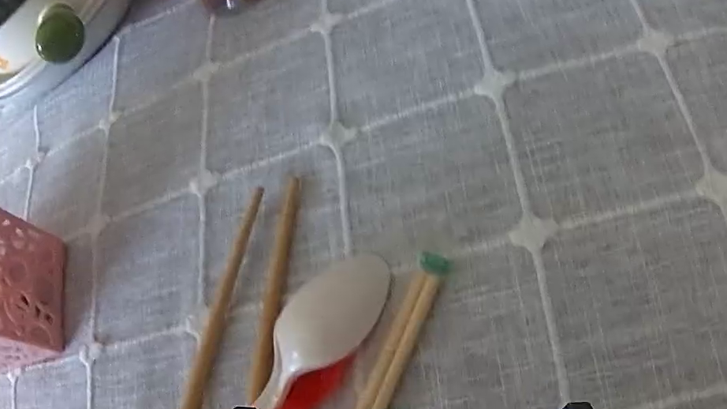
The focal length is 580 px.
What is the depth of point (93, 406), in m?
0.245
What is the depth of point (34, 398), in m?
0.260
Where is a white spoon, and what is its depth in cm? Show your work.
Position in the image: (329, 316)
Endpoints: (290, 298), (339, 359)
Span in the image = sqrt((339 - 290)**2 + (359 - 298)**2) = 78 px
Actual span ~ 3.0 cm
Distance from the camera = focal length * actual span / span in the image = 580 * 3.0 / 78 = 22.3 cm
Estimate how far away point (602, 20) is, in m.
0.230
